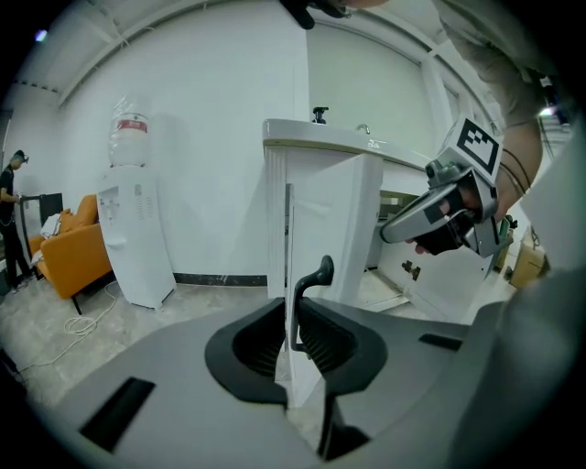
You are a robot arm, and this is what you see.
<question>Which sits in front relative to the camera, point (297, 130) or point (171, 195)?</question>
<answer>point (297, 130)</answer>
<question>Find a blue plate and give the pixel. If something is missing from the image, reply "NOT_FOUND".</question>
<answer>NOT_FOUND</answer>
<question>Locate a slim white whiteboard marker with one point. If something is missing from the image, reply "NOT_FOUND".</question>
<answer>NOT_FOUND</answer>
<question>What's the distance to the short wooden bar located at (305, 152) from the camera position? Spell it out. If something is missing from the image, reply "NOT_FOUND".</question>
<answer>NOT_FOUND</answer>
